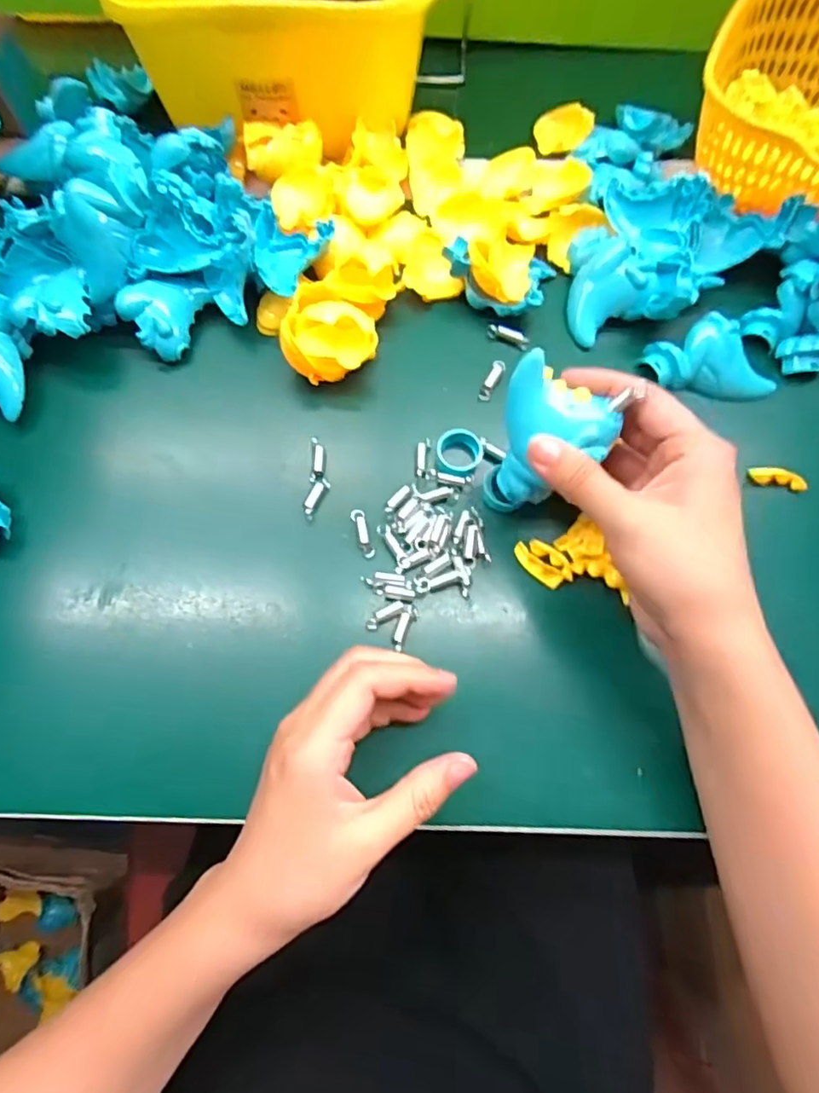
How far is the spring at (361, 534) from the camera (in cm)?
32.8
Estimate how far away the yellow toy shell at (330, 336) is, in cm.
35.1
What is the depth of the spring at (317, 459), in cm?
34.0
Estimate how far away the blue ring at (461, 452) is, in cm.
34.2
